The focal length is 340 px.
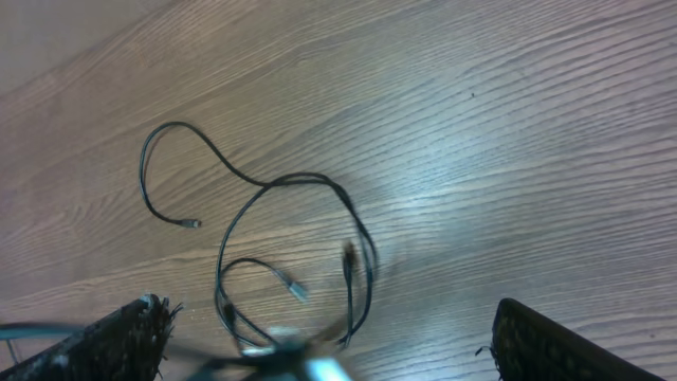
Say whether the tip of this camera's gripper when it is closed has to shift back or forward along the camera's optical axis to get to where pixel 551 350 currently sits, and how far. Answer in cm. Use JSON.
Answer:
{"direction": "back", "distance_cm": 2.3}

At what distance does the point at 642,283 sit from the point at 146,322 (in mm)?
417

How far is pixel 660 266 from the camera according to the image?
1.042 feet

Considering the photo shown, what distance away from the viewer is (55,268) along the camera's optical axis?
1.937 ft

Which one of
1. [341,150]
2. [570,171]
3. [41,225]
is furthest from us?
[41,225]

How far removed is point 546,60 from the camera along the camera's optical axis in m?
0.353

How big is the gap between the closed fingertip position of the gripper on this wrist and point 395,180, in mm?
318

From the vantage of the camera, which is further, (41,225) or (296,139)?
(41,225)

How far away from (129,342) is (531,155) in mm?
382

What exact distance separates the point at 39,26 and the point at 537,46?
0.682 m

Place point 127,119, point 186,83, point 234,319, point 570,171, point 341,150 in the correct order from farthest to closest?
point 127,119, point 186,83, point 234,319, point 341,150, point 570,171

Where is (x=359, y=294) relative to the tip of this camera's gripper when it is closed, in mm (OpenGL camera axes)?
(28, -92, -317)

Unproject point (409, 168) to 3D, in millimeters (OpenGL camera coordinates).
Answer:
(86, 23, -396)

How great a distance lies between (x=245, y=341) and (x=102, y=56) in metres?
0.517

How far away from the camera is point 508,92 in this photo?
1.195 feet

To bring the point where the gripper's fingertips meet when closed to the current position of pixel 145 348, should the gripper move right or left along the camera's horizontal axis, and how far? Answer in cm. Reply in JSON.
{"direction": "left", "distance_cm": 4.6}

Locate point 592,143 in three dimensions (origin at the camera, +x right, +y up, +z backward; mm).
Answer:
(256, 45, -338)

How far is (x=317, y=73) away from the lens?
0.438 metres

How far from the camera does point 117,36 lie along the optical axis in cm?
55.6

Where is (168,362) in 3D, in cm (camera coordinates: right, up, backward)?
(-24.8, -25.8, -50.5)

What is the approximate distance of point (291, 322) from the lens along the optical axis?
1.446ft

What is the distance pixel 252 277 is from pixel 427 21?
387 mm

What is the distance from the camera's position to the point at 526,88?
1.176 feet

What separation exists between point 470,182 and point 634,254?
0.163m

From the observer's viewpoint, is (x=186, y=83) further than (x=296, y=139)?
Yes

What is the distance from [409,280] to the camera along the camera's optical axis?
1.289 ft

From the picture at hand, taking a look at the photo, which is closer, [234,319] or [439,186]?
[439,186]
